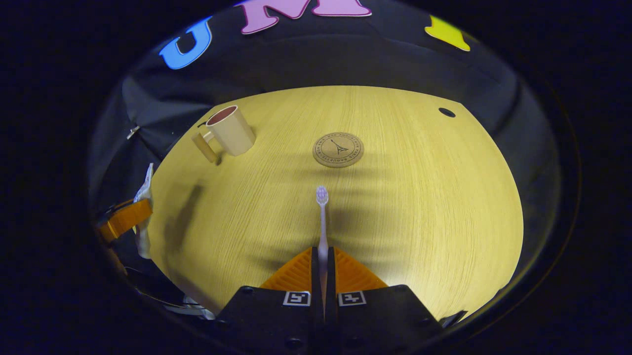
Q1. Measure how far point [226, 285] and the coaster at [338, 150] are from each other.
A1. 31.2 cm.

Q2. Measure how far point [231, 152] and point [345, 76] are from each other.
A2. 43.3 cm.

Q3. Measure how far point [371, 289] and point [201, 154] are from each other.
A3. 47.2 cm.

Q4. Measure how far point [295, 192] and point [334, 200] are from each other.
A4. 5.9 cm.

